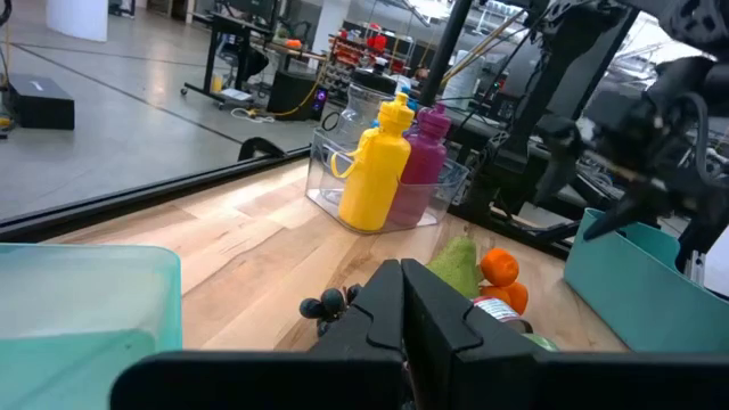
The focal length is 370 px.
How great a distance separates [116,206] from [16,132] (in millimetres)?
2596

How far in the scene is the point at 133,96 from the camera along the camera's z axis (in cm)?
339.9

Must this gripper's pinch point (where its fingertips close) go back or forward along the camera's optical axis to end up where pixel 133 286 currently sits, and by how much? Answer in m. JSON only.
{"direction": "forward", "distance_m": 0.146}

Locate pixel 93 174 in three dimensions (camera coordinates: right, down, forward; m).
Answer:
(-1.507, -0.185, 2.010)

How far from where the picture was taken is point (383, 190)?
20.35 inches

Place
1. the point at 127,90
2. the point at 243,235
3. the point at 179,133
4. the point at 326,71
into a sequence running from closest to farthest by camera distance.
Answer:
the point at 243,235, the point at 179,133, the point at 127,90, the point at 326,71

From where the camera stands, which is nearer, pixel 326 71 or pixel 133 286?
pixel 133 286

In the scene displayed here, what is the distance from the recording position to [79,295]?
0.243 m

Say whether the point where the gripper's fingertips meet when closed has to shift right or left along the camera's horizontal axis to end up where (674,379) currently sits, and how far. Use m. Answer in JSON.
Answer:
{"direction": "right", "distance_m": 0.020}

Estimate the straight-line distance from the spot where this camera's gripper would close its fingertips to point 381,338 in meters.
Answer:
0.049

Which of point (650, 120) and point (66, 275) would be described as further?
point (650, 120)

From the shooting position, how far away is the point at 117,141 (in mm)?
2458

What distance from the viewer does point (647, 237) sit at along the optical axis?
61.8 cm

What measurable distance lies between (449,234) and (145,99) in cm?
368.4

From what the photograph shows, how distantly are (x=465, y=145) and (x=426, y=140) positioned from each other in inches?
19.84

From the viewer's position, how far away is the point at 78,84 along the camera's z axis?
3.224 metres

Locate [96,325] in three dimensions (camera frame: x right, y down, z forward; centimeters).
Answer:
(-19.0, 8.2, 25.6)

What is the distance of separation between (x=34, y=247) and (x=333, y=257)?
274mm

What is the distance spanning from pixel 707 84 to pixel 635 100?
0.231ft

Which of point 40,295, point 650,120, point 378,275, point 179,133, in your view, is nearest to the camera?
point 378,275

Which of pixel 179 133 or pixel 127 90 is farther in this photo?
pixel 127 90

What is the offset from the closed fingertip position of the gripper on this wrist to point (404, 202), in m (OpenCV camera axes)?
(0.047, -0.029, 0.455)

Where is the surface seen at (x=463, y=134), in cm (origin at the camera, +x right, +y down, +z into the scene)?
(26.5, -20.4, 102.4)

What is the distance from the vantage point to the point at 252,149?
662 mm

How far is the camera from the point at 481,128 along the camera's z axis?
100.2 centimetres

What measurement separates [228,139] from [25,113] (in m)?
1.274

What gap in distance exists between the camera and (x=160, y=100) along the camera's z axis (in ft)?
11.427
